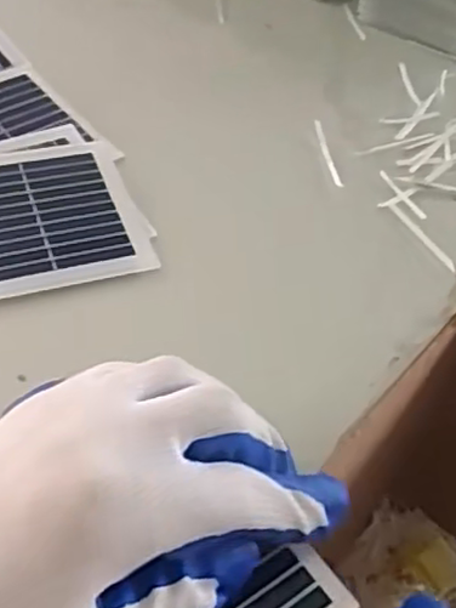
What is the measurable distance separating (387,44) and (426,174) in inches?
6.44

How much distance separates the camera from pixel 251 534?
0.810ft

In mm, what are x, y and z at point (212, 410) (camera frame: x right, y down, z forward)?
(-5, 32, 246)

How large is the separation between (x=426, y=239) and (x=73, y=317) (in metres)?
0.184

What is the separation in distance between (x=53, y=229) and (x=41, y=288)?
0.037 m

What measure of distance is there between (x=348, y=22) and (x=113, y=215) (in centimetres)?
30.1

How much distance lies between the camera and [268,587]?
0.265 meters

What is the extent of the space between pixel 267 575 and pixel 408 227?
0.681 ft

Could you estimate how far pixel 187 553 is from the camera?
0.235 meters

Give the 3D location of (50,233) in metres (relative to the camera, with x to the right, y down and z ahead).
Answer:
(-0.085, -0.034, 0.367)

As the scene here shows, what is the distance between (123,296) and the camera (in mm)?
351

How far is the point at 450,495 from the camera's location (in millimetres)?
1058

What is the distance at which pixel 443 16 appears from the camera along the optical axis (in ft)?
1.803

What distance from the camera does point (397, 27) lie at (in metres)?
0.572

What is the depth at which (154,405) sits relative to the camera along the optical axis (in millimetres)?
242

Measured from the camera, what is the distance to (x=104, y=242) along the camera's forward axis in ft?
1.199

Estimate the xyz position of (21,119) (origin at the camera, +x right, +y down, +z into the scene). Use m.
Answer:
(-0.115, -0.103, 0.420)
